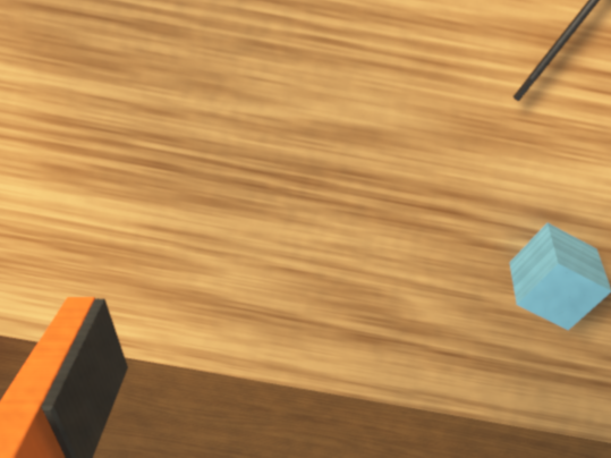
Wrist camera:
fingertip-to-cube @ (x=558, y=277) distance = 166 mm
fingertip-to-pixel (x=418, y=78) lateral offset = Right by 17 mm
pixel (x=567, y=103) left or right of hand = Right
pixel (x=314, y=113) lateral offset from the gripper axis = Left by 25 mm
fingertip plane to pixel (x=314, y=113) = 150 mm
